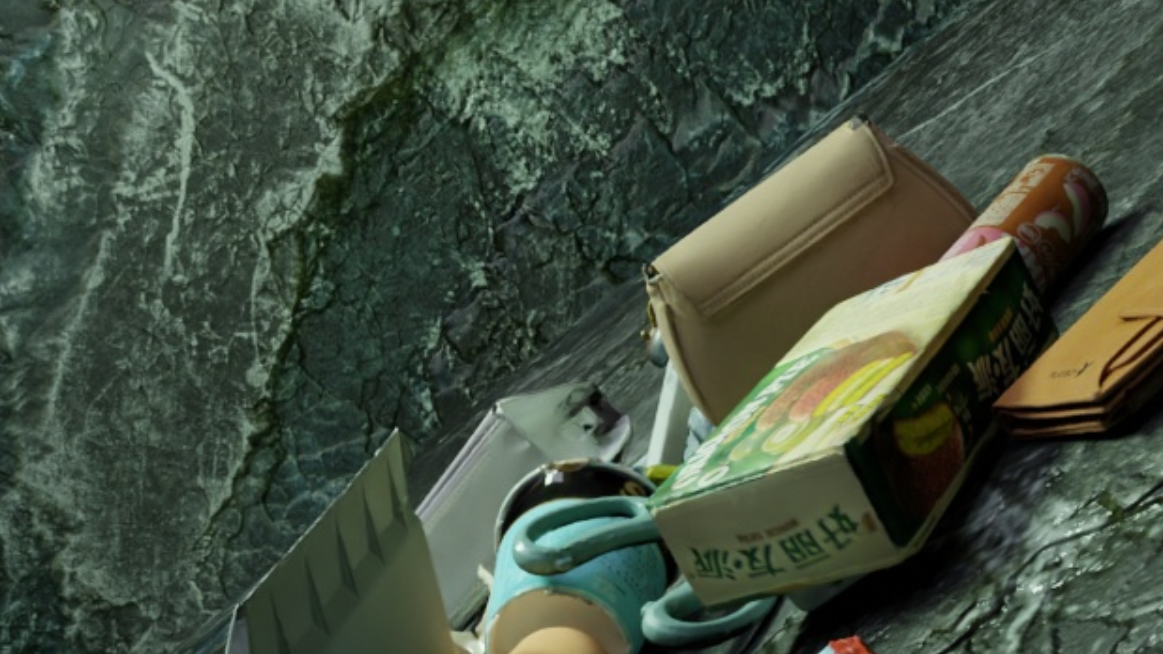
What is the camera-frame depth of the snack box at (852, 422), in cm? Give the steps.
Opposite edges: (1024, 260), (704, 602)
Physical span across the line of sight ≈ 22.5 cm
Span in the image = sqrt((1024 - 704)^2 + (602 - 260)^2) = 468 px
Focal length ≈ 1720 px
Depth = focal length * physical span / span in the image = 1720 * 22.5 / 468 = 82.7 cm
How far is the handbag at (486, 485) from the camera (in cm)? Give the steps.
Opposite edges: (626, 416), (447, 616)
Physical span across the line of sight ≈ 19.2 cm
Span in the image = sqrt((626 - 447)^2 + (616 - 416)^2) = 268 px
Depth = focal length * physical span / span in the image = 1720 * 19.2 / 268 = 123.2 cm
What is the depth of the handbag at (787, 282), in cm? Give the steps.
Opposite edges: (667, 357), (927, 163)
Physical span across the line of sight ≈ 19.8 cm
Span in the image = sqrt((927 - 667)^2 + (357 - 163)^2) = 324 px
Depth = focal length * physical span / span in the image = 1720 * 19.8 / 324 = 105.1 cm
